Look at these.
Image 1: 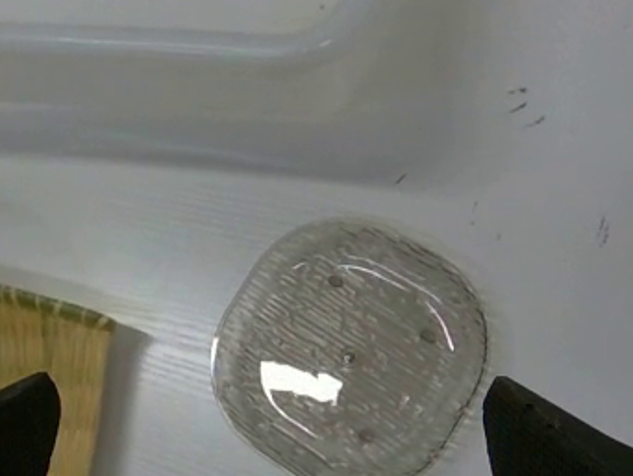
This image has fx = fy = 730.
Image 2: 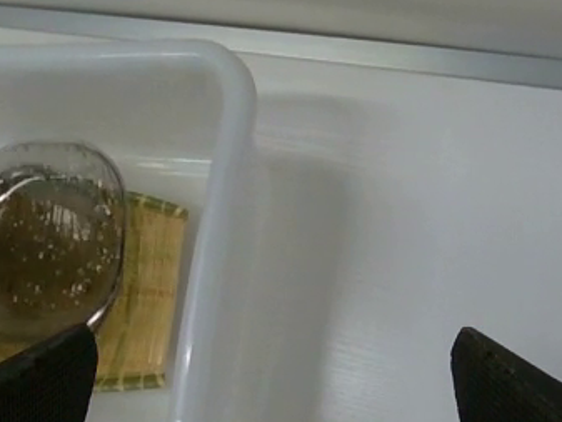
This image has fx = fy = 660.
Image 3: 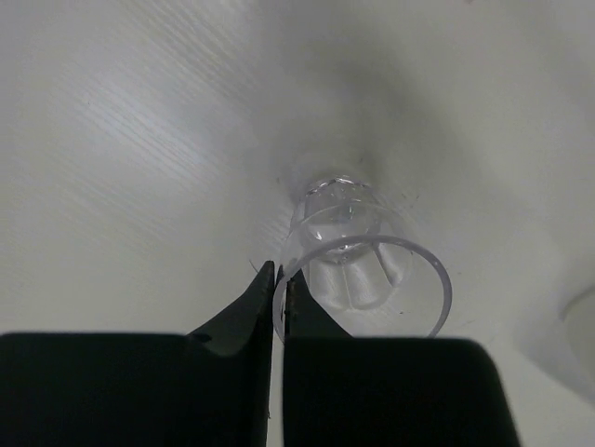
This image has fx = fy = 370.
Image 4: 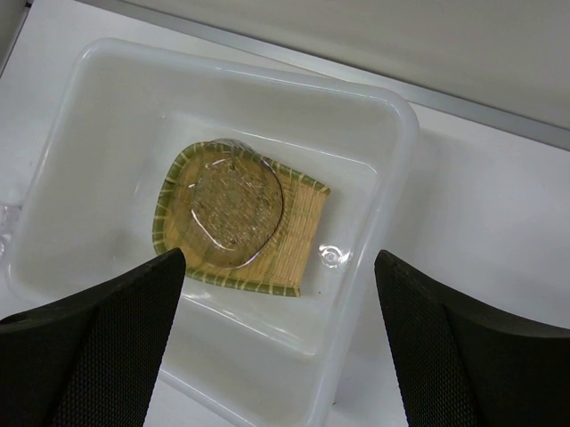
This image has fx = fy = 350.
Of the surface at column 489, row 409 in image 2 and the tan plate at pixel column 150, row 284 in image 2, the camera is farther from the tan plate at pixel column 150, row 284 in image 2.
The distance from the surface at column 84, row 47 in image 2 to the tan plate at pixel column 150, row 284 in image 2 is 7 inches.
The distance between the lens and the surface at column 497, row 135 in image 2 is 18 inches.
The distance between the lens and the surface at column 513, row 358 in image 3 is 11 inches.
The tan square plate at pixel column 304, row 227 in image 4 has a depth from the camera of 16 inches.
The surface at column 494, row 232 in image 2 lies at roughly 17 inches from the camera.
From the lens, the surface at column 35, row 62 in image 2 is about 17 inches away.
